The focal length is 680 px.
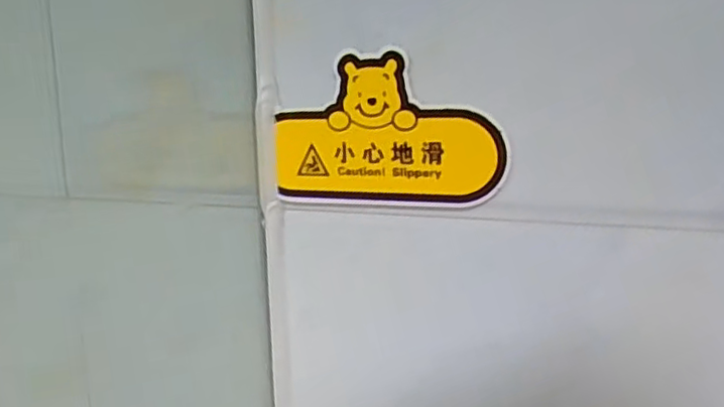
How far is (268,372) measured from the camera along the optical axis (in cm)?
32.6

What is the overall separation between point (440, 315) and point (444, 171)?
0.069m

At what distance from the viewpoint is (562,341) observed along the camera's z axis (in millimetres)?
287

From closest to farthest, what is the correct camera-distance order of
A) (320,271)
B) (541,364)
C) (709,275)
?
(709,275) < (541,364) < (320,271)

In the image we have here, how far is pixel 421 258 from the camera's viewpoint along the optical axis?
30.8 centimetres

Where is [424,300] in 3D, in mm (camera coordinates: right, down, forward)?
(28, 44, 311)

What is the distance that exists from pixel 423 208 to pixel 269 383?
11.5 centimetres

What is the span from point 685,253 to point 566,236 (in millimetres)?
44

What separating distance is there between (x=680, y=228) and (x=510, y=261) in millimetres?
68

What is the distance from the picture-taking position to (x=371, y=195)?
0.980ft

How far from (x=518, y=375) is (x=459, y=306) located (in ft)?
0.128

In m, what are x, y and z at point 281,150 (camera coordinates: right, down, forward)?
(-0.036, -0.024, 0.311)

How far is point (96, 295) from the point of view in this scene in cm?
37.2

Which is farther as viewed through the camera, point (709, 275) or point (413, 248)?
point (413, 248)

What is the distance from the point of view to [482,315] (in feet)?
0.987

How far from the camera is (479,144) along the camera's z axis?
275mm

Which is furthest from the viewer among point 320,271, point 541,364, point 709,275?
point 320,271

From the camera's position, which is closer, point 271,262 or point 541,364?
point 541,364

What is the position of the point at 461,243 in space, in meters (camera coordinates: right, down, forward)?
(0.044, 0.018, 0.300)

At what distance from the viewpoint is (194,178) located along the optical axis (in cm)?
33.2

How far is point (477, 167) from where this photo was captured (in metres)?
0.277

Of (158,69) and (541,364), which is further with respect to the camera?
(158,69)

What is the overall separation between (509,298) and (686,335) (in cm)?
7.0
